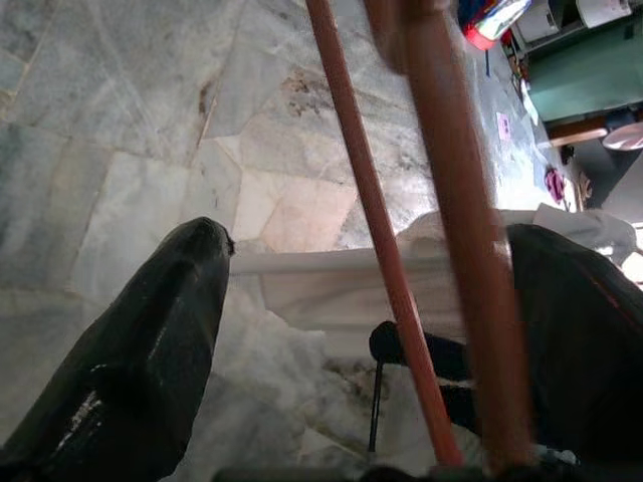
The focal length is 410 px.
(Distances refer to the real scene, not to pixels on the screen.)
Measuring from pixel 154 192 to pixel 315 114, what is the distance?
51.1 cm

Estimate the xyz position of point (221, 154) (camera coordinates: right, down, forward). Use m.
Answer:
(-0.222, -0.190, 0.918)

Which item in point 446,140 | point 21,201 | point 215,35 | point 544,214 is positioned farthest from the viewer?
point 215,35

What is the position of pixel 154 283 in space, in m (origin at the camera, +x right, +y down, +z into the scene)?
(-0.028, 0.008, 0.068)

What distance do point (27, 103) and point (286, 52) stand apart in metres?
0.62

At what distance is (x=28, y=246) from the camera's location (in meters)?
0.67

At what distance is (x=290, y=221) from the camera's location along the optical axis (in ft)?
3.40

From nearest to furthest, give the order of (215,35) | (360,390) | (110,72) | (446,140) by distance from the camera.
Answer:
(446,140), (110,72), (215,35), (360,390)

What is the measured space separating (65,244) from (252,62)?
1.960ft

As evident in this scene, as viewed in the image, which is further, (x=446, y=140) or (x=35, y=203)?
(x=35, y=203)

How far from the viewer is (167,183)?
831 mm

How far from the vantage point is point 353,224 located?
1.19 meters

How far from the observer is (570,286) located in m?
0.07

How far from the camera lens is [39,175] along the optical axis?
0.69 meters

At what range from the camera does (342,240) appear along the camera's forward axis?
45.38 inches

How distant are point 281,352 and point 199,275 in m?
0.95

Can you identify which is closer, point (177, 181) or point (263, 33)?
point (177, 181)

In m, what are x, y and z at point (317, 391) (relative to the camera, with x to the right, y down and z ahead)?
(-0.004, 0.398, 1.046)

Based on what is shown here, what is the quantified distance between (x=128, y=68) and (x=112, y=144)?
0.528 feet

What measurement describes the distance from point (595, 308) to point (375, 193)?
0.07 meters

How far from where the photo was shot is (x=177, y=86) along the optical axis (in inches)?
33.94

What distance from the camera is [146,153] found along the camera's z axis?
2.655ft
